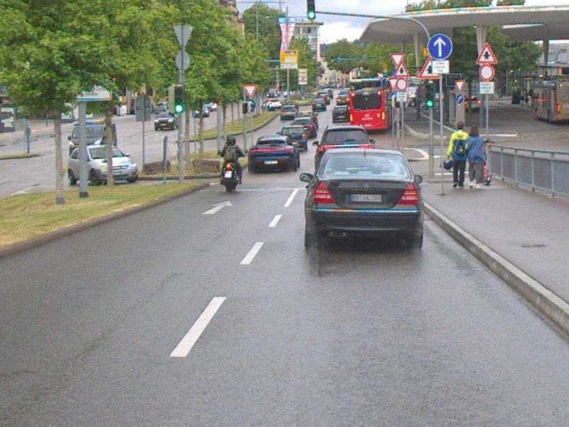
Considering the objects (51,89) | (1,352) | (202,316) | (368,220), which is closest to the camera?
(1,352)

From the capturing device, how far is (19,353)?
8.23 meters

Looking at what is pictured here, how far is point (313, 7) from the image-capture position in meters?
37.5

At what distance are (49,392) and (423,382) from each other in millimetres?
2337

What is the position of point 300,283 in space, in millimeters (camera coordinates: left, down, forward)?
(-185, 726, 12298)

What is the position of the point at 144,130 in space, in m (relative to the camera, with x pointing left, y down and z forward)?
(5.73, -3.25, 46.43)

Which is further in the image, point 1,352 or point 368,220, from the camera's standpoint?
point 368,220

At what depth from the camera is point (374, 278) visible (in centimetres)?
1261

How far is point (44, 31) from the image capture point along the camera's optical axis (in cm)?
2531

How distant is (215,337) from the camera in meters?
8.83

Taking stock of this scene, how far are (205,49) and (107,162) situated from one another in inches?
457

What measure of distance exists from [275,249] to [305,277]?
3.13 m

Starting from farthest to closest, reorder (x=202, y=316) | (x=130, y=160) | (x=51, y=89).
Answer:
(x=130, y=160), (x=51, y=89), (x=202, y=316)

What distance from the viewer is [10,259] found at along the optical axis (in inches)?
576

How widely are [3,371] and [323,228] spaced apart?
763 cm

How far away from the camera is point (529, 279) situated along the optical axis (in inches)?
441

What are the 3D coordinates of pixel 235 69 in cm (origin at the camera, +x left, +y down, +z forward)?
(228, -643, 5270)

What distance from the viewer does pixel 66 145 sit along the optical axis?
85.4 feet

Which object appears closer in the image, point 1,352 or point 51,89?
point 1,352

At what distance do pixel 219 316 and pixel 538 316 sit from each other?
286 centimetres

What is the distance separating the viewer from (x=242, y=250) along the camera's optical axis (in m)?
15.9

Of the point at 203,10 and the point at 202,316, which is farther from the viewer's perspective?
the point at 203,10

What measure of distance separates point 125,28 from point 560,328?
80.4 feet
